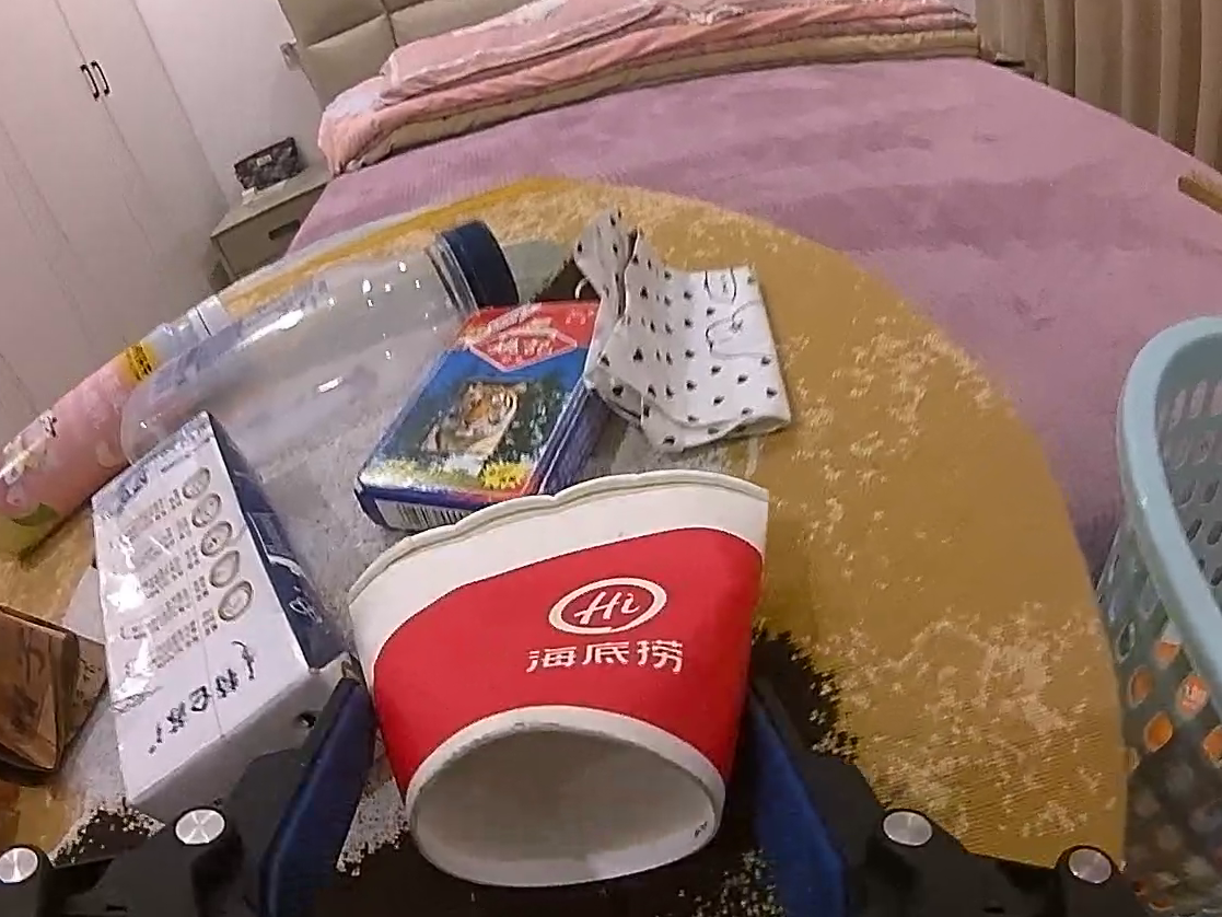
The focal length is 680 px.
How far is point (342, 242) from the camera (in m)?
0.375
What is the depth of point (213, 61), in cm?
167.3
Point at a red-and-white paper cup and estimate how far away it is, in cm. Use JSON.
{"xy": [556, 651], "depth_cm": 10.6}
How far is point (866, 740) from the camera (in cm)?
12.2
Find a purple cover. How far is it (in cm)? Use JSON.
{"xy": [1036, 221], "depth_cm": 57.6}
